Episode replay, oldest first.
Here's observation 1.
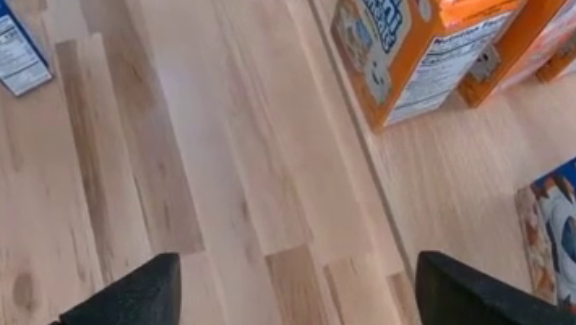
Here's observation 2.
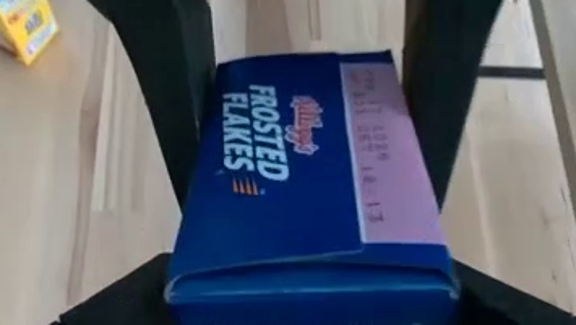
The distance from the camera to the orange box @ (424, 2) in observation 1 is 0.210 m.
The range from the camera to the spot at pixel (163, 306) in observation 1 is 0.088 m.
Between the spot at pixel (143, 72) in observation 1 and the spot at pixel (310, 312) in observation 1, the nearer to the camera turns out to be the spot at pixel (310, 312) in observation 1.
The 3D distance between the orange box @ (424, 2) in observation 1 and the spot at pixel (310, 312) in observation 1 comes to 0.281 m.
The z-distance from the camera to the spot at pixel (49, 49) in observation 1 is 0.488 m.
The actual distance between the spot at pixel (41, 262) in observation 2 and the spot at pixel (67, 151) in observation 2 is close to 0.089 m.
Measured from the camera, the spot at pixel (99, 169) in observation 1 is 0.451 m away.
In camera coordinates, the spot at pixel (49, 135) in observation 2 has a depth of 0.412 m.
